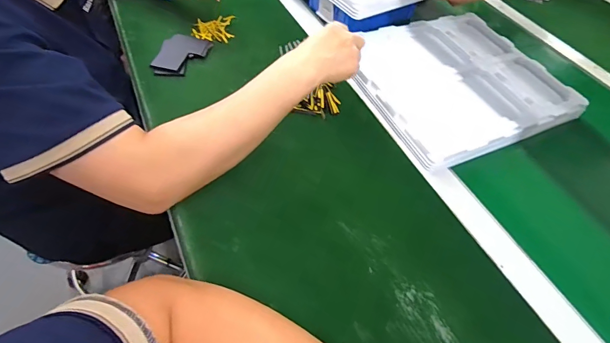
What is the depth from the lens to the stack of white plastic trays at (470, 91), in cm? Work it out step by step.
Opposite edges: (355, 79), (587, 106)
Physical span parallel to the image plane ≈ 37.1 cm
Span in pixels = √((587 - 355)² + (106 - 79)²) = 234 px
Focal length ≈ 370 px
Depth = focal length × physical span / span in pixels = 370 × 37.1 / 234 = 58.7 cm
